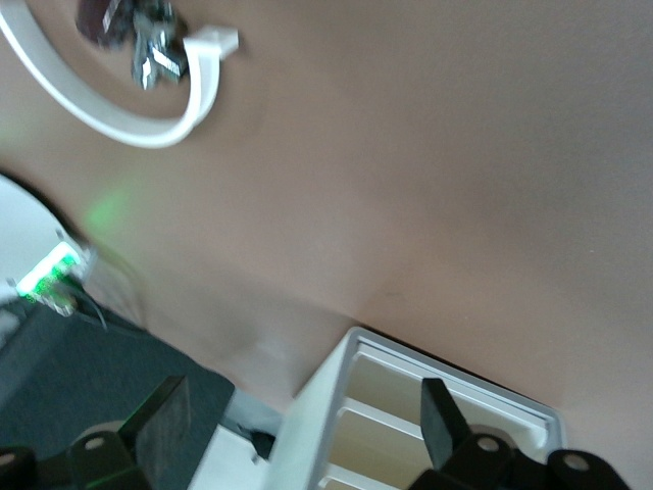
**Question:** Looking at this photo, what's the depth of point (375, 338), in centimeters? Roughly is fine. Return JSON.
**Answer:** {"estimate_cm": 46}

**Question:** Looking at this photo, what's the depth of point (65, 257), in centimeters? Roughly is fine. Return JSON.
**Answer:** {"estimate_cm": 51}

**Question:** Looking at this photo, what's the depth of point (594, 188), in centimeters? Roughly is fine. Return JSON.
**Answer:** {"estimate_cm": 25}

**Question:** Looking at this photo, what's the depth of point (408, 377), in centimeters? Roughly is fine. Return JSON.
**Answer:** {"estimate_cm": 48}

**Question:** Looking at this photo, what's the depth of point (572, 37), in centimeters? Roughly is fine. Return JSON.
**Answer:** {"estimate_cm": 20}

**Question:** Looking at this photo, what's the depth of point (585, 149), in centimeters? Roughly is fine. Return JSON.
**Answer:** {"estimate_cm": 24}

